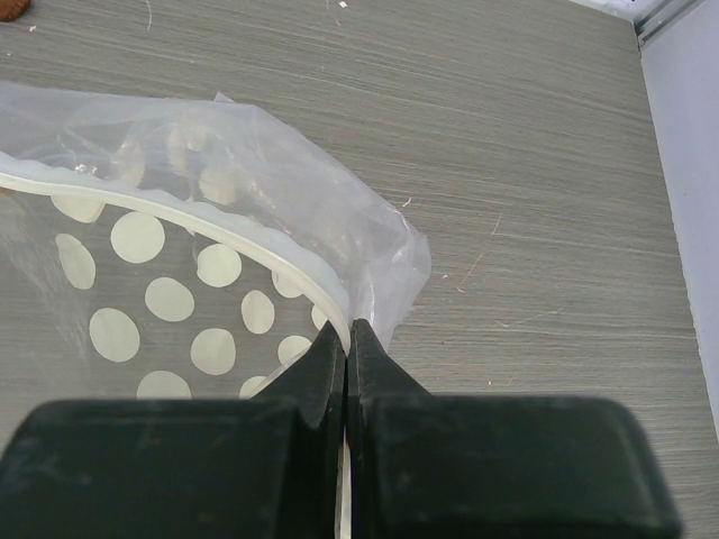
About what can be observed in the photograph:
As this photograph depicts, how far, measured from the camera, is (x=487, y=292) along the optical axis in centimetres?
39.0

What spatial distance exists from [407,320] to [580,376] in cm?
17.6

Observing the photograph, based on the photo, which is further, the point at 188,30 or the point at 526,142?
the point at 526,142

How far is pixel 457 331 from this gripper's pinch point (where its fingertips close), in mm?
241

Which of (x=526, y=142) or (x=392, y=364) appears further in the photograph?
(x=526, y=142)

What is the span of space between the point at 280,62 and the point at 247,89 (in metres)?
0.043

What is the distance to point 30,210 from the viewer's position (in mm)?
289

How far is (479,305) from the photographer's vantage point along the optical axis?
38.4 cm

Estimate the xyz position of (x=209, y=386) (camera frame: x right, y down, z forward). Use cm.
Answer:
(-9.6, 7.5, 29.3)

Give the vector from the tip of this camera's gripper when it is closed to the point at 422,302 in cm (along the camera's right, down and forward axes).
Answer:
(6.0, 0.5, 21.8)

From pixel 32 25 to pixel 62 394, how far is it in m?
0.274

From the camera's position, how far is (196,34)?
369mm

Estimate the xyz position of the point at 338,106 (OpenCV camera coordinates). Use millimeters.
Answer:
(-13, -151, 394)

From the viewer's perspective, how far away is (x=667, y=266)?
0.471 metres

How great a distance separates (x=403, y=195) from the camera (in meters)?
0.390

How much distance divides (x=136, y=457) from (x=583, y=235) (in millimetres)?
484

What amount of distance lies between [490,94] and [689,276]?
0.974 feet

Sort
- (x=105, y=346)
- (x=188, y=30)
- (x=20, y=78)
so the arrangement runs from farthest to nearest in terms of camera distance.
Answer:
(x=188, y=30)
(x=20, y=78)
(x=105, y=346)

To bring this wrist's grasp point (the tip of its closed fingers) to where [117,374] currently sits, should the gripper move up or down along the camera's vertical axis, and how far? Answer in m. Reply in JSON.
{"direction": "down", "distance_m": 0.047}

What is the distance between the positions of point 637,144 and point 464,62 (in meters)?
0.232

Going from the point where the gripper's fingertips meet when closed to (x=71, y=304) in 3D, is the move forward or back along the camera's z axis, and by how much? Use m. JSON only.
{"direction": "forward", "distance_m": 0.136}

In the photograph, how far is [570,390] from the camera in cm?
39.0

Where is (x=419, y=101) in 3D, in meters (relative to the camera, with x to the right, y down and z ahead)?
(0.064, -0.167, 0.424)

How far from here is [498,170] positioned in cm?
43.2

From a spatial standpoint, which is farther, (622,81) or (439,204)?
(622,81)

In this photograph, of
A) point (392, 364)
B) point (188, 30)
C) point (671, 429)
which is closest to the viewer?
point (392, 364)

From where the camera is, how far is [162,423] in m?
0.034
